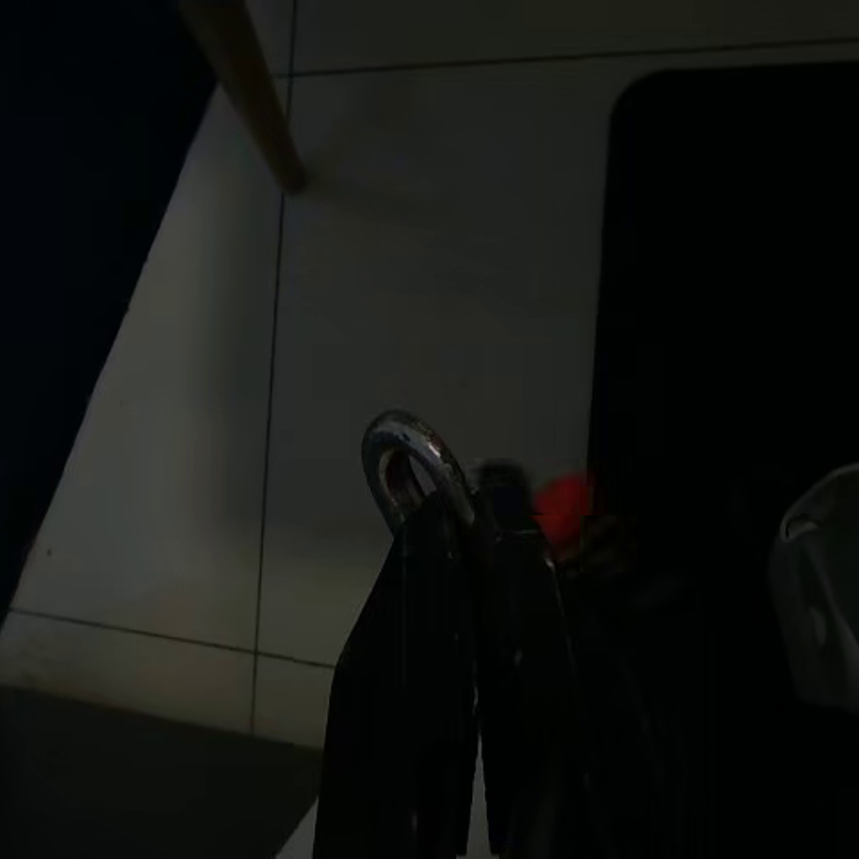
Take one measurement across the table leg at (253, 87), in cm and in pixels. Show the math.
True span ≈ 3.7 cm
Edges: (229, 101), (273, 77)
Span in pixels = √((273 - 229)² + (101 - 77)²) = 50 px
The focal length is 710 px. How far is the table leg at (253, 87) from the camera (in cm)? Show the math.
Distance from the camera = focal length · true span / span in pixels = 710 · 3.7 / 50 = 52.5 cm
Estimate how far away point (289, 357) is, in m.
0.674
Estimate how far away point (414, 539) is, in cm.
8.6
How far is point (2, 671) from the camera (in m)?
0.760
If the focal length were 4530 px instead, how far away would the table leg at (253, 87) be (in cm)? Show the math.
Distance from the camera = focal length · true span / span in pixels = 4530 · 3.7 / 50 = 335.2 cm
